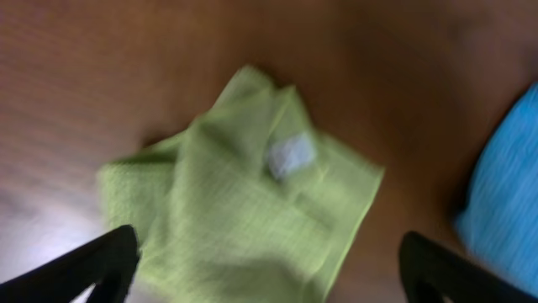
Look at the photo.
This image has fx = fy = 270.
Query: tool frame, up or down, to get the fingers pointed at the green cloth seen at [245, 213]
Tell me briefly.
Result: Go down.
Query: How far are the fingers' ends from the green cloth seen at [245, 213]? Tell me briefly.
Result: Estimated at 11.4 centimeters.
